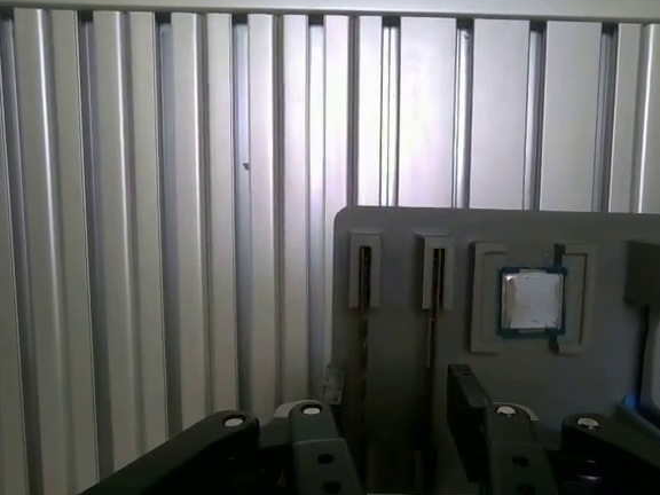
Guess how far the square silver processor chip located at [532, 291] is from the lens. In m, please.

0.23

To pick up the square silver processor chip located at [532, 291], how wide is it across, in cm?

3

